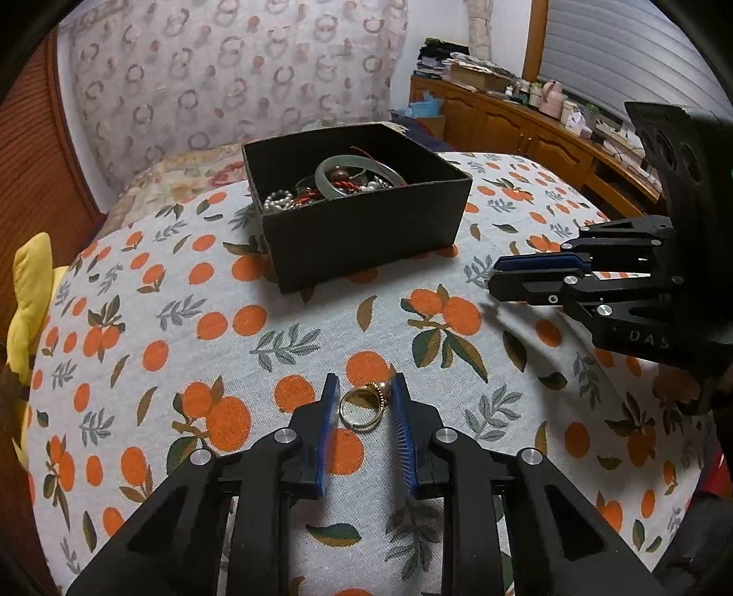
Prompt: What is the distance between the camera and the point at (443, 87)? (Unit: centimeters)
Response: Roughly 141.3 cm from the viewpoint.

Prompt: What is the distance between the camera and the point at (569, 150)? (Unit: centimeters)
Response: Roughly 89.2 cm from the viewpoint.

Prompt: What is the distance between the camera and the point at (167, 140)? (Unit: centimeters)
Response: Roughly 126.4 cm from the viewpoint.

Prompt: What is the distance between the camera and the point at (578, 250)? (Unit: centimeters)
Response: Roughly 12.9 cm from the viewpoint.

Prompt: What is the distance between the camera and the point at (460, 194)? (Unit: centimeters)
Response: Roughly 15.8 cm from the viewpoint.

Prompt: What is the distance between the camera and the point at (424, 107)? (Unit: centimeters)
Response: Roughly 146.4 cm from the viewpoint.

